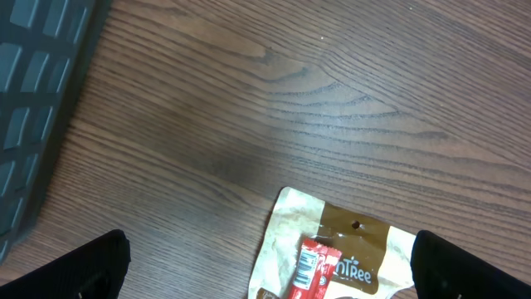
(1) Which side should the gripper move toward to increase its distance from the red wrapper at (319, 257)?
Solution: left
(2) To avoid the brown snack pouch at (375, 245), does the gripper go right or left?
Solution: left
(3) Would the fingertips end up beyond the brown snack pouch at (375, 245) if the gripper moved forward exactly 6 cm?
Solution: nope
